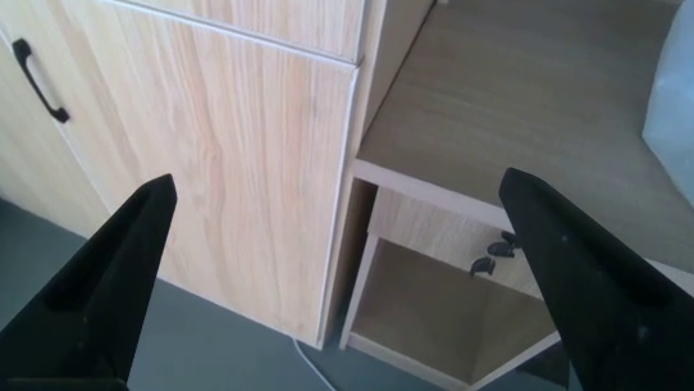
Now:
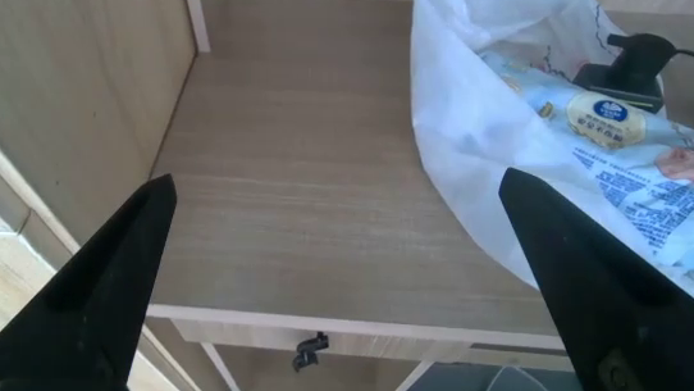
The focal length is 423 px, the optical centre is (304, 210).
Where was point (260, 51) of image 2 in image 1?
[492, 13]
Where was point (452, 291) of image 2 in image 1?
[655, 234]
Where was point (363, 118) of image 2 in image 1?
[583, 85]
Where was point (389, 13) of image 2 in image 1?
[626, 4]
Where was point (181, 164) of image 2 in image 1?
[412, 79]
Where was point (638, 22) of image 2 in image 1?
out of view
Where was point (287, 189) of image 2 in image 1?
[508, 121]
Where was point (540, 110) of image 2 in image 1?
out of view
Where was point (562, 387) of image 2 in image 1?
out of view
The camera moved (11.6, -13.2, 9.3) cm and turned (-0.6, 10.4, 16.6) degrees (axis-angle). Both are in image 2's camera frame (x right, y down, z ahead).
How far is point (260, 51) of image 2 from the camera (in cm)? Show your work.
Same point in image 1: (492, 13)
Lens distortion: small
Without the rotation = (492, 13) rotated by (0.6, -10.4, -16.6) degrees = (347, -16)
Shift in x = 347 − 260 = 87 px
Pixels from centre = 347 − 304 = 43 px
Depth = (focal length × move right − pixels from centre × move ahead) / shift = (423 × 11.6 − 43 × 9.3) / 87 = (4906.8 − 399.9) / 87 = 4506.9 / 87 = 51.8 cm
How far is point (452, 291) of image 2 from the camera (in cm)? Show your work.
Same point in image 1: (655, 234)
Lens distortion: small
Without the rotation = (655, 234) rotated by (0.6, -10.4, -16.6) degrees = (535, 148)
Shift in y = 148 − 291 = -143 px
Pixels from centre = 148 − 210 = -62 px
Depth = (focal length × move down − pixels from centre × move ahead) / shift = (423 × (-13.2) − (-62) × 9.3) / (-143) = (-5583.6 − (-576.6)) / (-143) = -5007 / (-143) = 35.0 cm
